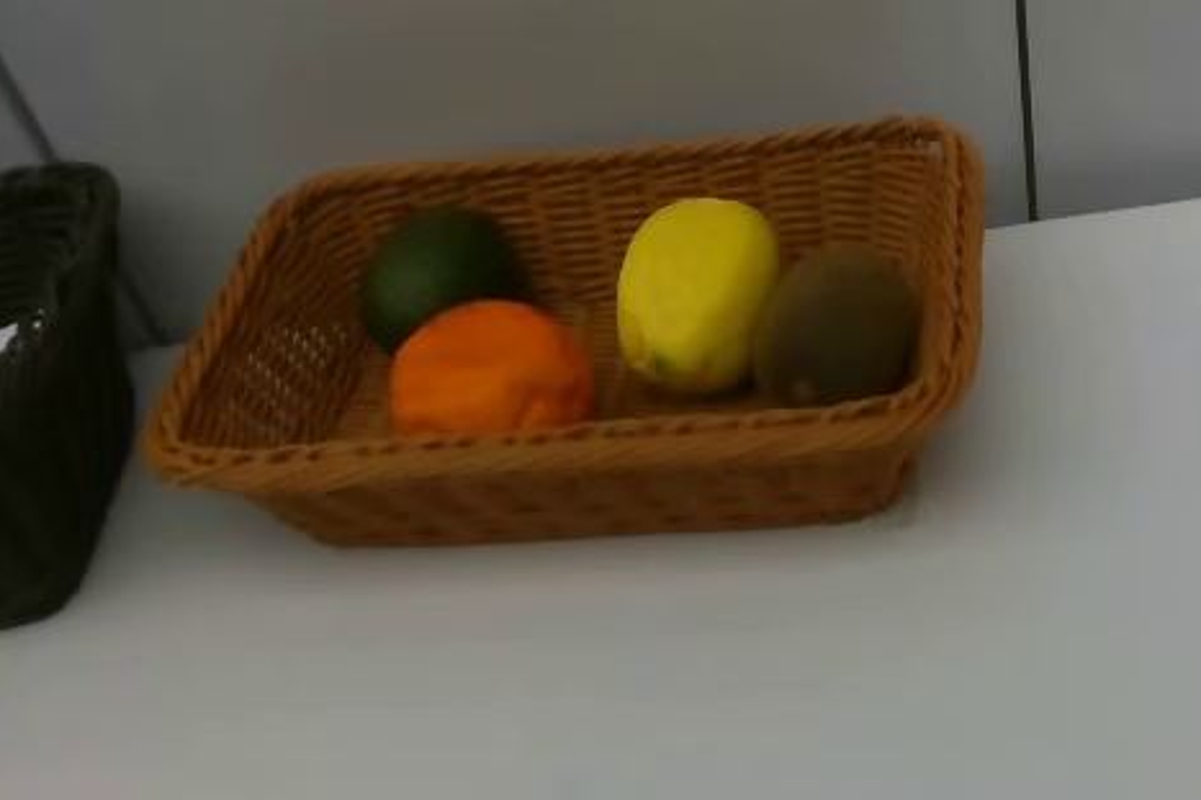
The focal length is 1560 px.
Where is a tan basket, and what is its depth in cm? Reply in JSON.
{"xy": [590, 474], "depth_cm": 49.9}
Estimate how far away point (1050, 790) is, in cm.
46.0
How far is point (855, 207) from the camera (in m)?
0.63
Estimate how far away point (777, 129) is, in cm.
65.3
